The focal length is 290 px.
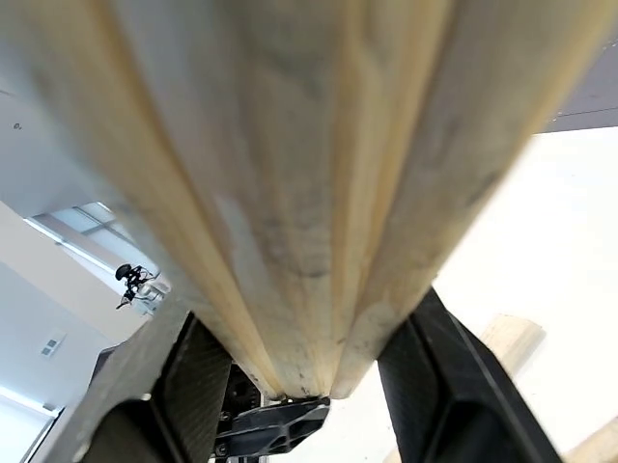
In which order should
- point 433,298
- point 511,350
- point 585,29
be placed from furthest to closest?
point 511,350 > point 433,298 > point 585,29

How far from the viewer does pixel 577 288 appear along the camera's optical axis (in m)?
0.291

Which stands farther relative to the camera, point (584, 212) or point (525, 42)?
point (584, 212)

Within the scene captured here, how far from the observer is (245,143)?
0.041 metres

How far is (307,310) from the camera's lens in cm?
6.2

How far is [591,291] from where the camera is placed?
280 millimetres

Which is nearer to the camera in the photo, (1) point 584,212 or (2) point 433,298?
(2) point 433,298

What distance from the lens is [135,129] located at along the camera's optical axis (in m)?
0.041

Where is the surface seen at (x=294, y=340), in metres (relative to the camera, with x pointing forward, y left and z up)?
(0.070, 0.003, -0.022)

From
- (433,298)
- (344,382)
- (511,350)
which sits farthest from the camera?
(511,350)

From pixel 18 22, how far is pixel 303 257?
0.049 meters

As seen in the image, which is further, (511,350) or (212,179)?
(511,350)

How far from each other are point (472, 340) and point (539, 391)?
293 millimetres

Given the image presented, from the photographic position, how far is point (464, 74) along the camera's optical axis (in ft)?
0.125

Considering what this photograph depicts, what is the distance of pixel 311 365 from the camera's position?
8.1 cm

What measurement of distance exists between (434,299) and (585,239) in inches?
14.30

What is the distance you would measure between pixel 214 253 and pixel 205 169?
17 millimetres

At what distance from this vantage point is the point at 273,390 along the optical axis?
0.320 feet

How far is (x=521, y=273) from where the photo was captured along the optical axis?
34.6 centimetres

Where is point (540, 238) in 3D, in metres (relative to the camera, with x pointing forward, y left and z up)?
(0.353, -0.282, 0.014)

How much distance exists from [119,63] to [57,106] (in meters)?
0.010

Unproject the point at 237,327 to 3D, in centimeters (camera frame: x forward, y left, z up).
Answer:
(6.6, 1.5, -1.7)
